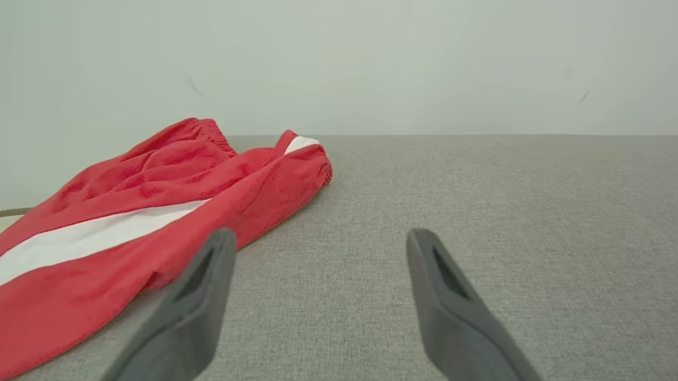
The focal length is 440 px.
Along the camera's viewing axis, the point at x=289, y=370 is 8.1 in out.
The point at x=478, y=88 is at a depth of 24.5 in.
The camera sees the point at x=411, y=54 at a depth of 23.7 in.
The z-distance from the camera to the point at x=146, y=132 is 26.0 in.
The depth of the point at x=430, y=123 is 25.4 in.
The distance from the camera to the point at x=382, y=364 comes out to 8.2 in.
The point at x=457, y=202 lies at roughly 12.6 in from the camera.
